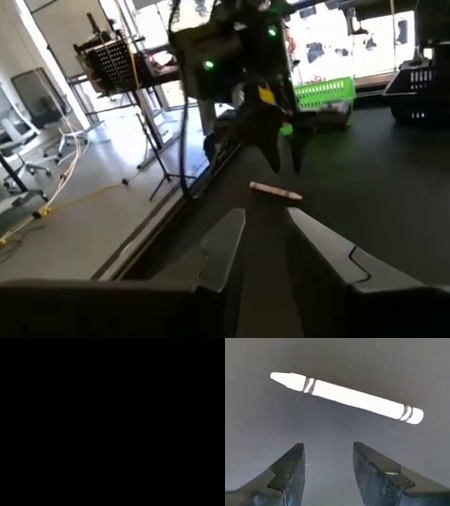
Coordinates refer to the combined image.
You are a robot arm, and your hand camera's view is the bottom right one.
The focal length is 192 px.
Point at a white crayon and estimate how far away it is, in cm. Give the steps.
Pixel: (346, 398)
Endpoints: (270, 374), (422, 418)
Size in the image = √((422 − 270)² + (418 − 374)²) = 158 px
Physical size ≈ 9.8 cm
Depth = focal length × physical size / size in the image = 192 × 9.8 / 158 = 11.9 cm
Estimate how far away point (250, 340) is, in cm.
10.4
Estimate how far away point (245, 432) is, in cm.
12.1
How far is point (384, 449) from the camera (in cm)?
12.8
